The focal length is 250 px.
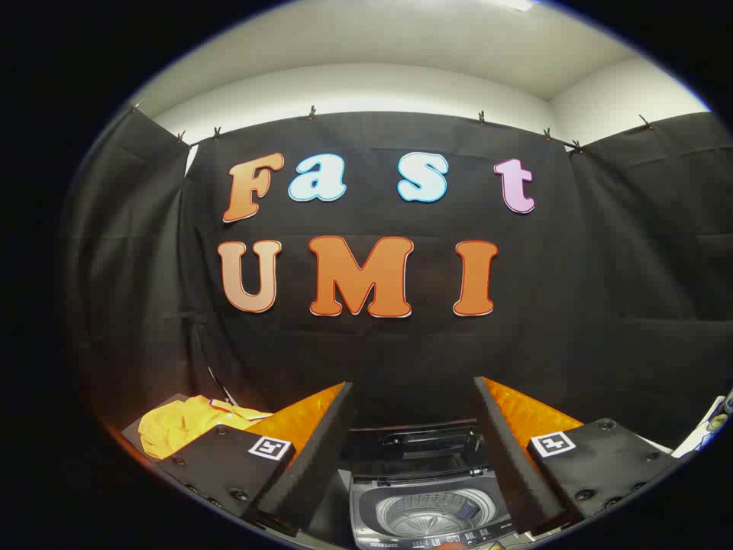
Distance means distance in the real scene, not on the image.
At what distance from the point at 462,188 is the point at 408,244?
1.136ft

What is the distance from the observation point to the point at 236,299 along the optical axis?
0.927 m

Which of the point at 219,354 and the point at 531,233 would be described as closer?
the point at 531,233

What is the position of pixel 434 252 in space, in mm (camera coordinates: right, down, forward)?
(243, -95, 865)

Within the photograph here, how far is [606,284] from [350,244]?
1.170 meters

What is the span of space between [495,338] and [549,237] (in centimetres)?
55.7

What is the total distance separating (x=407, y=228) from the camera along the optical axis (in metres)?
0.870

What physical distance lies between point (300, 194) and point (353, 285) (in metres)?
0.452

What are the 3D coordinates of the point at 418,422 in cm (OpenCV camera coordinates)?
(19.3, 74.3, 87.9)

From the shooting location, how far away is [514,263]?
84.5cm

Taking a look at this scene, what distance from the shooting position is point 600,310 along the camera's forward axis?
73.0 centimetres

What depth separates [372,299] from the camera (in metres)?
0.881

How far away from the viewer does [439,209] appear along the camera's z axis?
2.835ft

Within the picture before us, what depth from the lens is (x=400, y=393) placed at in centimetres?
88.4

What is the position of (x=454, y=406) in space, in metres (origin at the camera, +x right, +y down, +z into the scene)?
(0.349, 0.655, 0.864)

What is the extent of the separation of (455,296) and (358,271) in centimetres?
37.1

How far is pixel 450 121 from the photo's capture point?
0.875m

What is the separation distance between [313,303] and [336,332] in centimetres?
15.0

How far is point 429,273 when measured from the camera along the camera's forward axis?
0.868m
